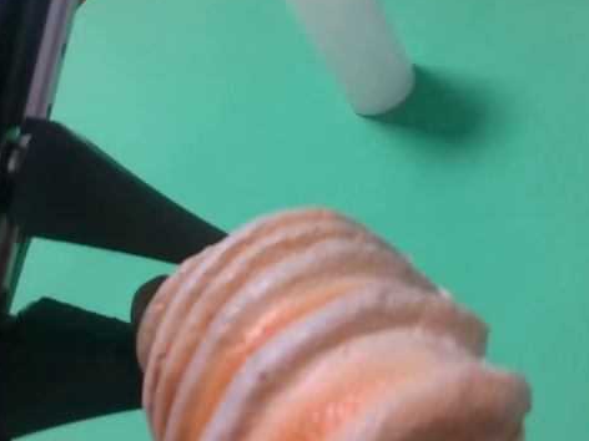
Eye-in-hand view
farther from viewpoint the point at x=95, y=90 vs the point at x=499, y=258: the point at x=95, y=90
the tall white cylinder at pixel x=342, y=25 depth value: 477 millimeters
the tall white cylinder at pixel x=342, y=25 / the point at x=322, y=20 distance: 13 millimeters
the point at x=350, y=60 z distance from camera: 496 millimeters
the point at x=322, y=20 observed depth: 474 millimeters
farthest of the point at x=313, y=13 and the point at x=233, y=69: the point at x=233, y=69
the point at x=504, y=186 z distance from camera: 444 millimeters
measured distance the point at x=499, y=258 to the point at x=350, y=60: 168 millimeters
